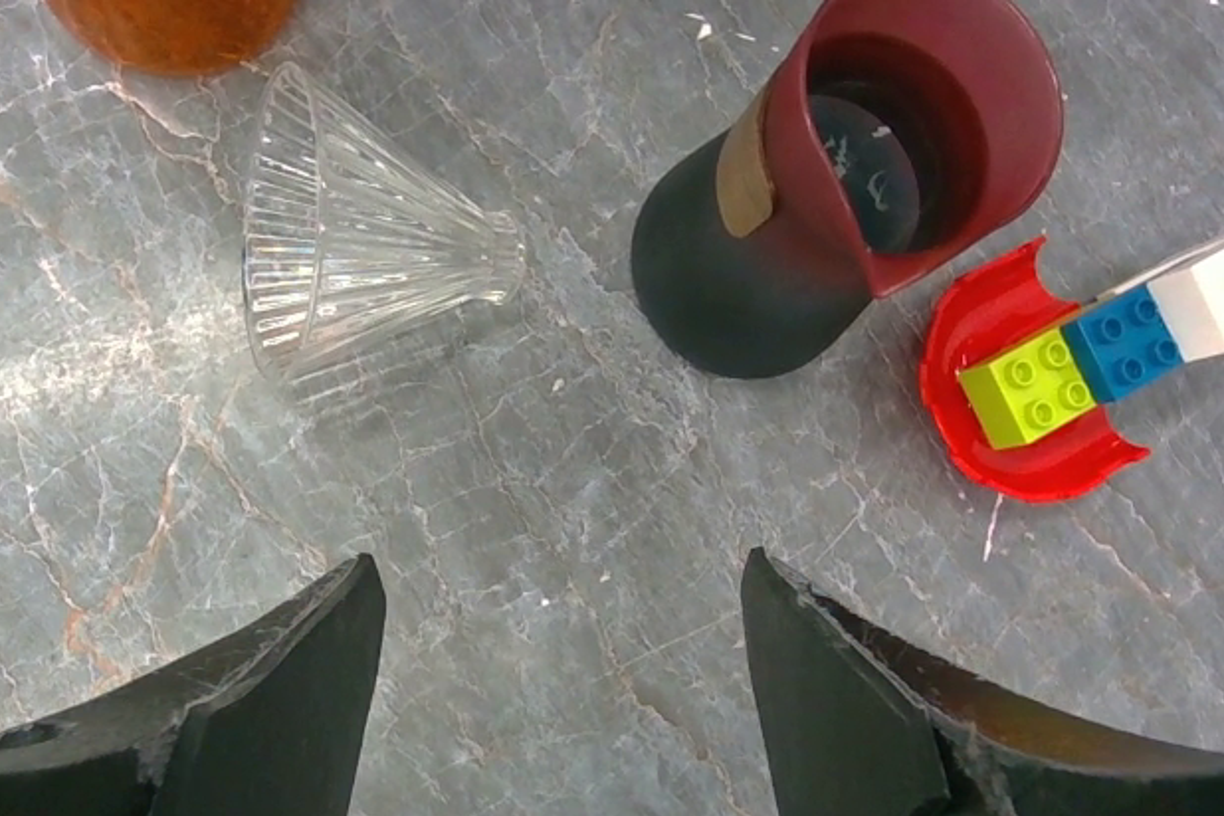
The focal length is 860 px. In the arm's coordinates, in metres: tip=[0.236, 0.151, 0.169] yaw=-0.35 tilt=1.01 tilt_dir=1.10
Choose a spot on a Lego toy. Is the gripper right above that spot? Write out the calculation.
Lego toy: pixel (1026, 387)
Spot straight below the gripper: (478, 572)
Offset right in the picture ≈ 0.184 m
Offset up in the picture ≈ 0.065 m
Picture right, in the arm's axes = (cos(yaw), sin(yaw)) = (cos(-0.35), sin(-0.35)) = (0.939, -0.343)
Picture up, in the arm's axes = (-sin(yaw), cos(yaw)) = (0.343, 0.939)
Move = offset right × picture right + offset up × picture up = 0.184 × (0.939, -0.343) + 0.065 × (0.343, 0.939) = (0.195, -0.002) m
Target = tip + move = (0.236, 0.151) + (0.195, -0.002) = (0.431, 0.149) m
Distance to move = √(0.195² + (-0.002)²) = 0.195 m
Lined up (within 0.02 m)? 0.195 ≥ 0.02, so no
